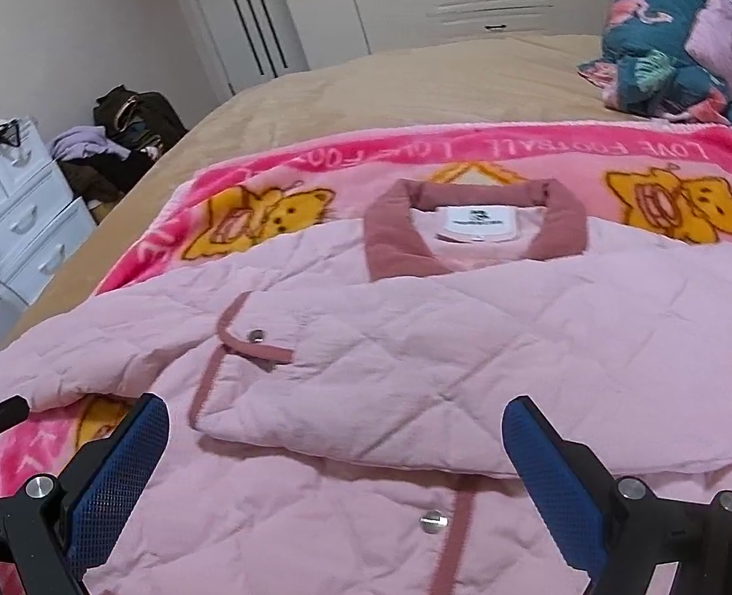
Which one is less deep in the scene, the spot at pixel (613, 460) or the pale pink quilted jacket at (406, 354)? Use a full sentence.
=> Depth-wise, of the spot at pixel (613, 460) and the pale pink quilted jacket at (406, 354), the nearer is the spot at pixel (613, 460).
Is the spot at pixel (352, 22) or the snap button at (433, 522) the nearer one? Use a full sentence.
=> Of the two, the spot at pixel (352, 22) and the snap button at (433, 522), the one nearest the camera is the snap button at (433, 522).
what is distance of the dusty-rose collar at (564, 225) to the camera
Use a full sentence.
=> The dusty-rose collar at (564, 225) sits 36.9 centimeters from the camera.
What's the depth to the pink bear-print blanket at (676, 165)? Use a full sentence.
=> The depth at the pink bear-print blanket at (676, 165) is 46.0 centimeters.
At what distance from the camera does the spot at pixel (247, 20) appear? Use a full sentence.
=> In camera coordinates, the spot at pixel (247, 20) has a depth of 258.3 centimeters.
